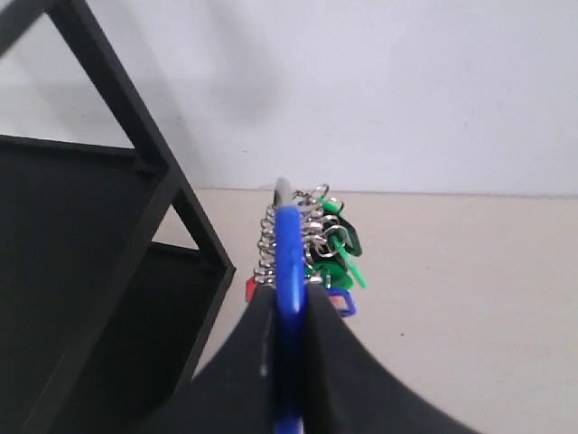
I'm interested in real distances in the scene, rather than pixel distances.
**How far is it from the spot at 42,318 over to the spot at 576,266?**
Just about 0.453m.

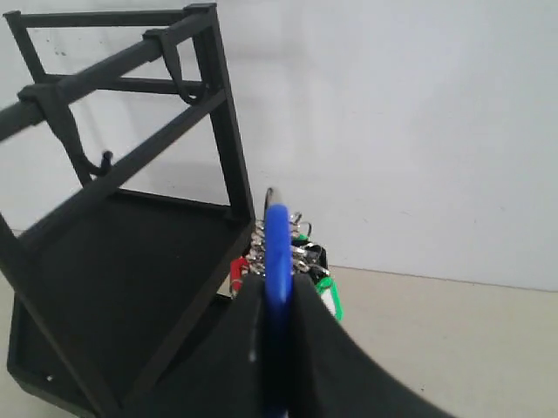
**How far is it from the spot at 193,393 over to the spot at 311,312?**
Just about 0.036m.

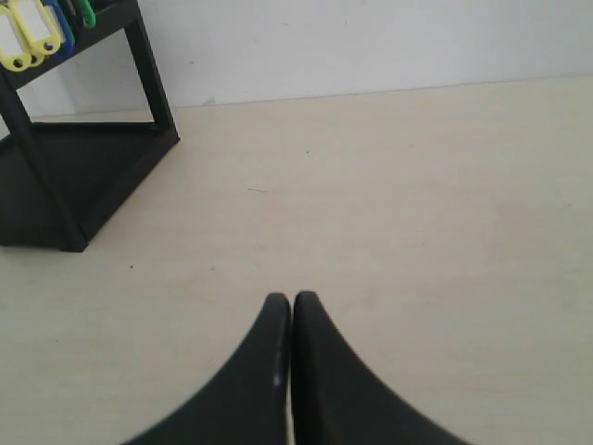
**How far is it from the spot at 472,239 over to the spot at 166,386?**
Just about 0.265m.

